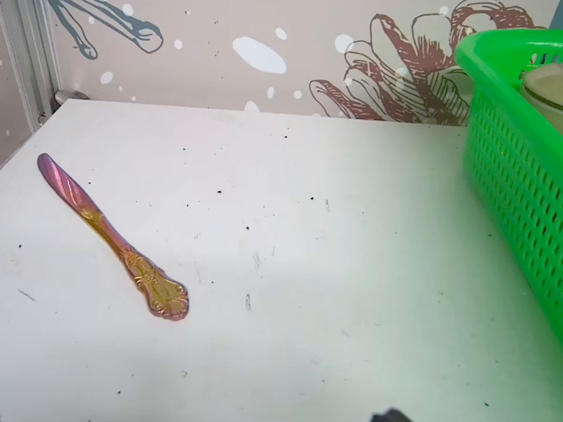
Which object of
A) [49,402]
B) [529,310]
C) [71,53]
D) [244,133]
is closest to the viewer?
[49,402]

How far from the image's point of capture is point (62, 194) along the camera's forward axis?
0.996 ft

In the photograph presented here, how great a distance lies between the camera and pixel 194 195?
0.327 m

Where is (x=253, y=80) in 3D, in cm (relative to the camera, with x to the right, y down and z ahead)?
(-3.7, -14.5, 47.3)

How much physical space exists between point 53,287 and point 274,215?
170 millimetres

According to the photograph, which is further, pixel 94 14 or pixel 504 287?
pixel 94 14

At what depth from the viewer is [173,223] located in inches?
11.72

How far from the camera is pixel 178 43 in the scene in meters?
0.446

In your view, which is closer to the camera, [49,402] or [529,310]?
[49,402]

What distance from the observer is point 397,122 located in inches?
18.14

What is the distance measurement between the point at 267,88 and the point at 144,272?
294mm

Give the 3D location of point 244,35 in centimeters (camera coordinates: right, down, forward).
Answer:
(-4.4, -18.5, 44.6)

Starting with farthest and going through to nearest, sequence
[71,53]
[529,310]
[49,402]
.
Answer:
[71,53]
[529,310]
[49,402]

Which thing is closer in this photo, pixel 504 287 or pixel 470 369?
pixel 470 369

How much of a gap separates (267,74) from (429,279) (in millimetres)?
285

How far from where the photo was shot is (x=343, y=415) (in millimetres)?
213

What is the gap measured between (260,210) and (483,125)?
0.173 metres

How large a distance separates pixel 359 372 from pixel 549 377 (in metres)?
0.097

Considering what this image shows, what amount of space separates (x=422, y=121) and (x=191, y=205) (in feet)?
1.011

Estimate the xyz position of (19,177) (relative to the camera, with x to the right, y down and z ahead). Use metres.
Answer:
(-0.235, -0.028, 0.313)

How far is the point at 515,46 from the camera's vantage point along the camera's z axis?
1.225ft

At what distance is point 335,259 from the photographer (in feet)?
0.960

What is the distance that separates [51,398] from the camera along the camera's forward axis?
187 millimetres
